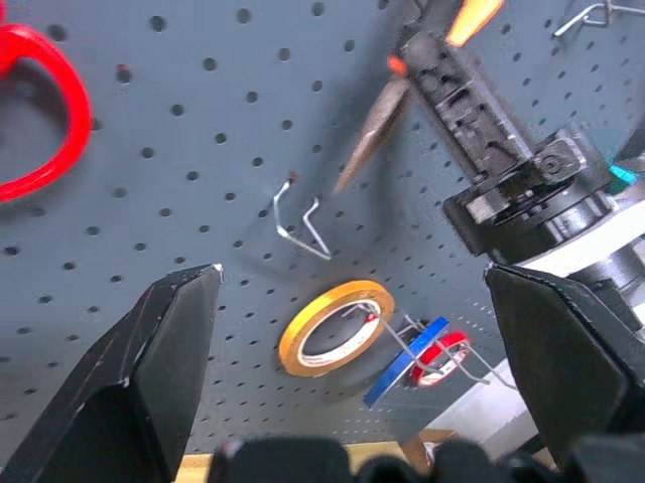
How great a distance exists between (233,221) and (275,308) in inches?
3.59

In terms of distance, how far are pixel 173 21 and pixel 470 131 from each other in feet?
0.40

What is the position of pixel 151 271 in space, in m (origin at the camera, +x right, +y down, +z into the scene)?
(-0.097, 0.016, 0.223)

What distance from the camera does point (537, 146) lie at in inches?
5.50

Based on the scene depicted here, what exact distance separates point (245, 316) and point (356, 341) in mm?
123

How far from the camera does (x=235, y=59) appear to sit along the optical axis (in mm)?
174

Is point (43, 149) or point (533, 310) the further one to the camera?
point (43, 149)

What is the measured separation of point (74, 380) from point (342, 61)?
0.596 feet

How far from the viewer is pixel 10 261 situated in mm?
184

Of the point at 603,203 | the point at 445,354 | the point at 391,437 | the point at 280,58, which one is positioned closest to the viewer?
the point at 603,203

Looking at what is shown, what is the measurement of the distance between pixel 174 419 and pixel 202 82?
14.6 centimetres

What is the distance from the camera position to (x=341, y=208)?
0.26 m

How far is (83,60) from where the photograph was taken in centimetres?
14.8

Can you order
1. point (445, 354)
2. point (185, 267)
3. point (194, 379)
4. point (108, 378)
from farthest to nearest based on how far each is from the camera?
point (445, 354) → point (185, 267) → point (194, 379) → point (108, 378)

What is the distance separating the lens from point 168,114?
175 mm

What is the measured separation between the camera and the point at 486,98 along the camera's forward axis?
0.461 feet

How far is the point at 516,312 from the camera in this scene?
3.65 inches

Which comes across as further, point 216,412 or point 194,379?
point 216,412

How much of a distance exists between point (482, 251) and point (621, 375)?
0.347ft

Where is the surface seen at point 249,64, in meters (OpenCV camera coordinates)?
(-0.033, -0.080, 0.178)

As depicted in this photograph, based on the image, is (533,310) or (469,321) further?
(469,321)

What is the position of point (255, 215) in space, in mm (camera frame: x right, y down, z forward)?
(-39, -16, 232)

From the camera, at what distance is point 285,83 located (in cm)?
19.0
